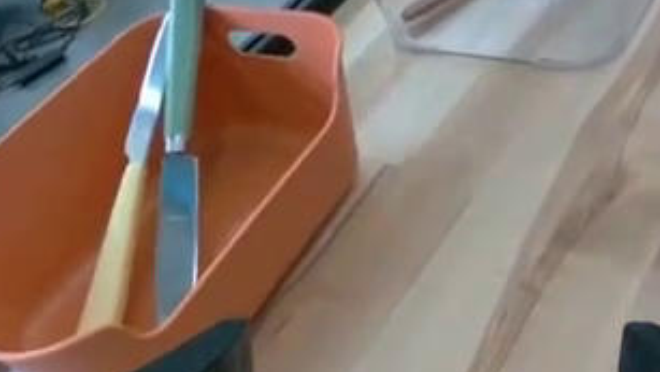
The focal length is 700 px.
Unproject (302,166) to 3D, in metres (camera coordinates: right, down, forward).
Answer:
(-0.012, -0.008, 0.308)

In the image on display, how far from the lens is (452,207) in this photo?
33.1 cm

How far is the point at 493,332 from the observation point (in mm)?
274

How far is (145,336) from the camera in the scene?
259mm

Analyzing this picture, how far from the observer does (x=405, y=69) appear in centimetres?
42.5

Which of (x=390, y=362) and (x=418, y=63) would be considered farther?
(x=418, y=63)

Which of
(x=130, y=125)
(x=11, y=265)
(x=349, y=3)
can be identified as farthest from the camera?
(x=349, y=3)

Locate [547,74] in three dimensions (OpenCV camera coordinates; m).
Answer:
(0.119, -0.061, 0.378)

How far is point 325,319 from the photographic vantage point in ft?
1.009

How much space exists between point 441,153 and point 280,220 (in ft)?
0.331

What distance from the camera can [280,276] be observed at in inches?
12.71

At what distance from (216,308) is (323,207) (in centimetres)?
7.7

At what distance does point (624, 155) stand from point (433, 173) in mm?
92

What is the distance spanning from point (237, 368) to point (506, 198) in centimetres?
24.6

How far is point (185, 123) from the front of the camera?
35.0 cm

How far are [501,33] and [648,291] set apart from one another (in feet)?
0.662

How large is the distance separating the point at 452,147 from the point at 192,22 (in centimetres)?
14.9

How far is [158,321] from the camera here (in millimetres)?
322

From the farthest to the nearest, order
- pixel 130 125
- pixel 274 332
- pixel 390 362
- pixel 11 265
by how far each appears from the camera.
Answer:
pixel 130 125 → pixel 11 265 → pixel 274 332 → pixel 390 362

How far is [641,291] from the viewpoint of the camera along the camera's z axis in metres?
0.264

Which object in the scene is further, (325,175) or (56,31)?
(56,31)

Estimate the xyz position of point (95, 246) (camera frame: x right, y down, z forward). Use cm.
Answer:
(-12.5, 3.3, 38.2)

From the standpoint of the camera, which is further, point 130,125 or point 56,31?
point 56,31
